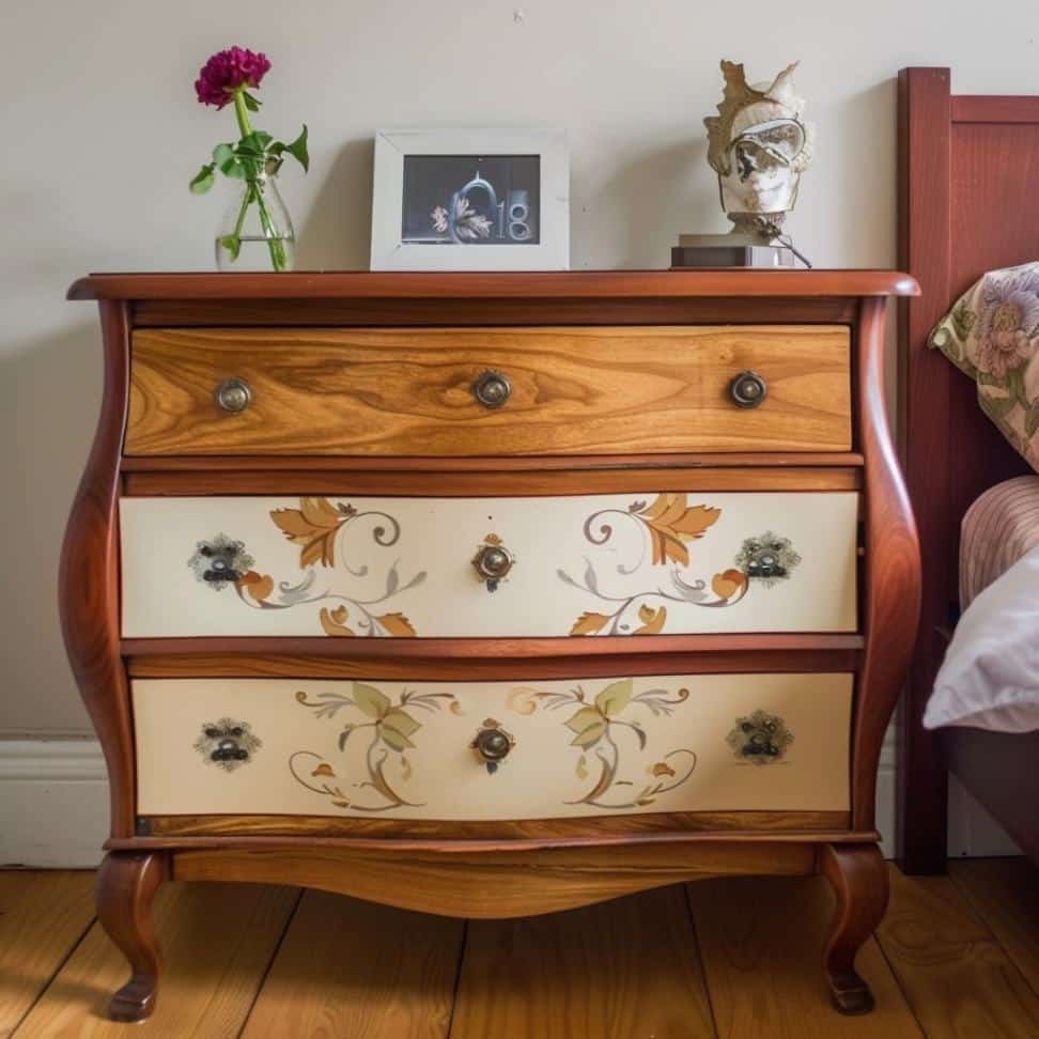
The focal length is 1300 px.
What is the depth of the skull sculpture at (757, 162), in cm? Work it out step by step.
Edge pixels: (739, 62), (739, 234)
Actual size ≈ 21.2 cm
Apparent size = 234 − 62 = 172 px
Distance from the camera = focal length × actual size ÷ apparent size = 1300 × 21.2 ÷ 172 = 160.2 cm
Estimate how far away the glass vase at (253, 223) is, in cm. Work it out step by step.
Edge pixels: (273, 173), (273, 270)
Actual size ≈ 12.1 cm
Apparent size = 270 − 173 = 97 px
Distance from the camera = focal length × actual size ÷ apparent size = 1300 × 12.1 ÷ 97 = 162.2 cm
